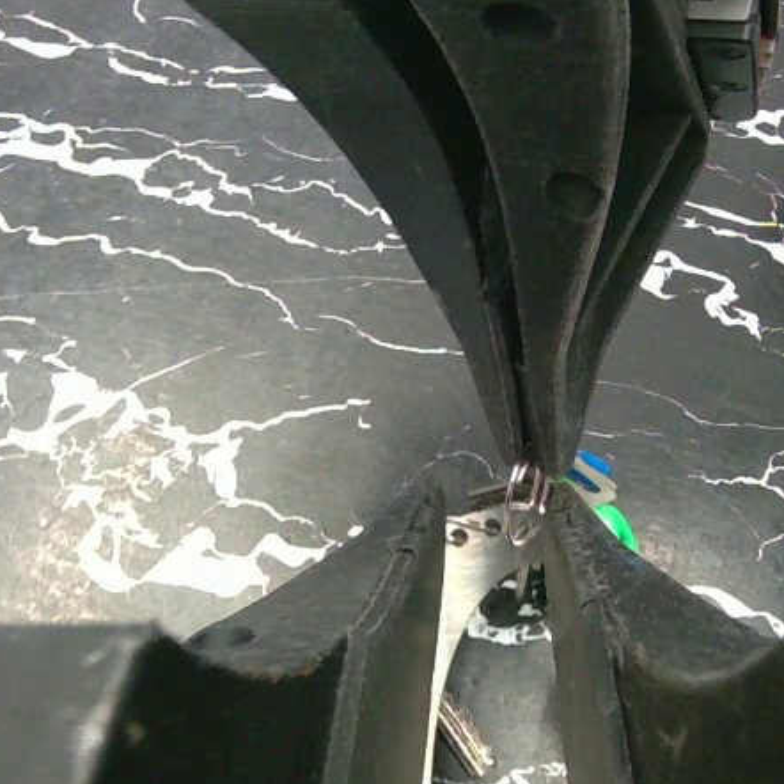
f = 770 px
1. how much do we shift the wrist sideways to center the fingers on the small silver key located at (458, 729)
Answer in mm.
Left 9 mm.
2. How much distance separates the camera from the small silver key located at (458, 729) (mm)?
195 mm.
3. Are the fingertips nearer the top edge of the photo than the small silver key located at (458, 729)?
Yes.
